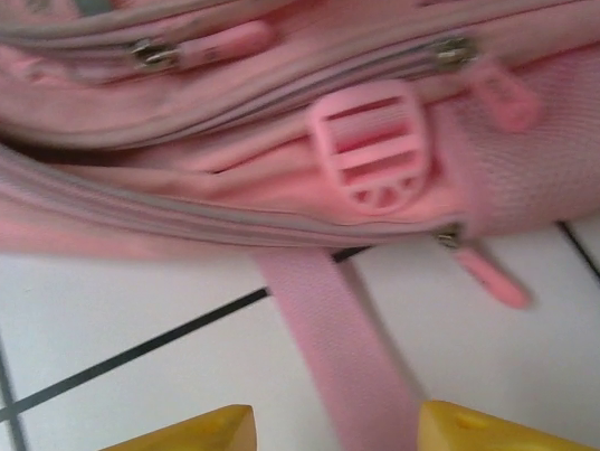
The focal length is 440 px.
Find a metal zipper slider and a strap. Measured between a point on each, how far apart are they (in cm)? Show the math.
Metal zipper slider: at (502, 287), depth ≈ 15.1 cm
Strap: at (371, 403), depth ≈ 14.3 cm
Gap across the image ≈ 5.9 cm
Depth gap = 15.1 − 14.3 = 0.8 cm
Total distance = √(gap across the image² + depth gap²) = √(5.9² + 0.8²) = 6.0 cm
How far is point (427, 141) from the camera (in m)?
0.13
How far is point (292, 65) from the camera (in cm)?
13.0
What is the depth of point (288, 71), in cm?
13.0
